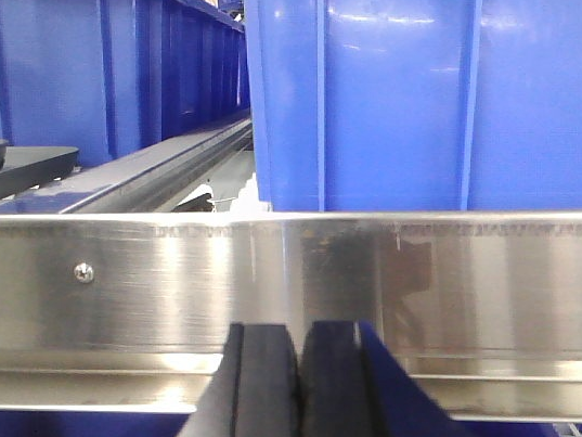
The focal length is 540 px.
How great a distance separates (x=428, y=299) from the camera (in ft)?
0.776

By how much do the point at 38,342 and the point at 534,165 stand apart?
241 mm

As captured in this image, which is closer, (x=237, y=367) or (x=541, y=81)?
(x=237, y=367)

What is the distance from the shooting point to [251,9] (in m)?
0.240

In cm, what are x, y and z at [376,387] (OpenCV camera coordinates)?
(1.4, 2.8, 8.8)

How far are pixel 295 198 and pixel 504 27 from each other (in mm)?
120

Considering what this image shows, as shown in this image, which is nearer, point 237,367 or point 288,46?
point 237,367

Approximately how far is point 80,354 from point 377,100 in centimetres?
17.8

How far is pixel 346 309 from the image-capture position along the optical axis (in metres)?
0.235

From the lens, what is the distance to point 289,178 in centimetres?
25.9

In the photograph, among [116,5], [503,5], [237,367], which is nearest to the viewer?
[237,367]

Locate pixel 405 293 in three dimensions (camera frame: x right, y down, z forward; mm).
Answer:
(51, 33, 237)

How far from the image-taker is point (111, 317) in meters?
0.237

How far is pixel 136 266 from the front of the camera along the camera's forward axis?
0.232 m

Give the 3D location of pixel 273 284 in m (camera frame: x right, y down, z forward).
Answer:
(-0.008, 0.029, 0.236)

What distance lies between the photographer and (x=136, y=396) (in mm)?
246

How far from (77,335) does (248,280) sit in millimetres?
81

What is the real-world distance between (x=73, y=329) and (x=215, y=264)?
71mm

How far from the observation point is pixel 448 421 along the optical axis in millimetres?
78

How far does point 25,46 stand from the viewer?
0.473 metres

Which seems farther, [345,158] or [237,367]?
[345,158]

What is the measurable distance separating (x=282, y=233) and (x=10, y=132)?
0.381 m

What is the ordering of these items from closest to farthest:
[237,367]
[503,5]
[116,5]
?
[237,367]
[503,5]
[116,5]
